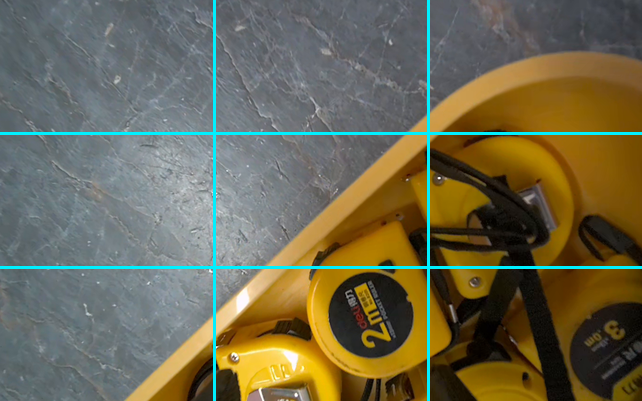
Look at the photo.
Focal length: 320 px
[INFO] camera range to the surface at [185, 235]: 0.172 meters.
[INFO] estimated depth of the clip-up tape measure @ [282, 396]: 0.142 meters.
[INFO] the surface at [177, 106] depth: 0.164 meters.
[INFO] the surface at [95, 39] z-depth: 0.166 meters.
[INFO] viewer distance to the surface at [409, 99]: 0.149 meters.
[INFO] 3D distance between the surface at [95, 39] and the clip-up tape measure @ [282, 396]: 0.186 meters.
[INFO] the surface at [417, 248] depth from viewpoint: 0.132 meters.
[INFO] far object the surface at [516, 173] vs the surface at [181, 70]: The surface at [181, 70].
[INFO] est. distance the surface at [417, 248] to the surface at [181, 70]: 0.138 meters.
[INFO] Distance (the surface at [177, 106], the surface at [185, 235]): 0.062 meters.
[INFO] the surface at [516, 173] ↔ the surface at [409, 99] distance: 0.056 meters.
